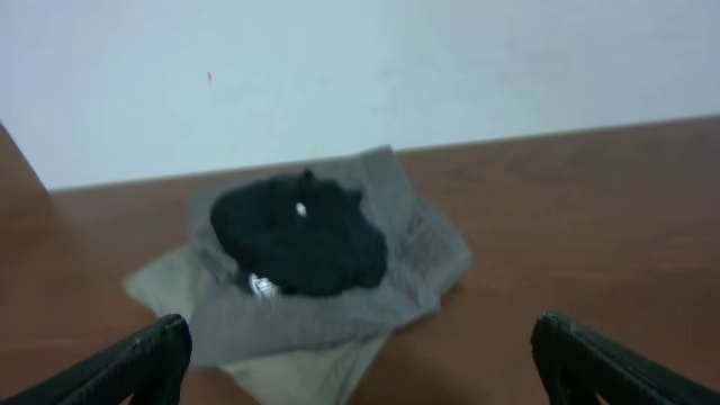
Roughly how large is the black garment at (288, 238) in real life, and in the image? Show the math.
True span: about 13.4 cm
Edges: (225, 251), (369, 223)
Span in pixels = sqrt((369 - 225)^2 + (251 - 223)^2) = 147 px
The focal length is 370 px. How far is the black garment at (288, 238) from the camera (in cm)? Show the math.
Depth = focal length * true span / span in pixels = 370 * 13.4 / 147 = 33.7 cm
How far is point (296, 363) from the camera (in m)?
0.293
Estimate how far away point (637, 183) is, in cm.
51.3
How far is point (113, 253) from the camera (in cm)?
49.2
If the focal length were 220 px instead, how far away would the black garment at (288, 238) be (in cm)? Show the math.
Depth = focal length * true span / span in pixels = 220 * 13.4 / 147 = 20.1 cm
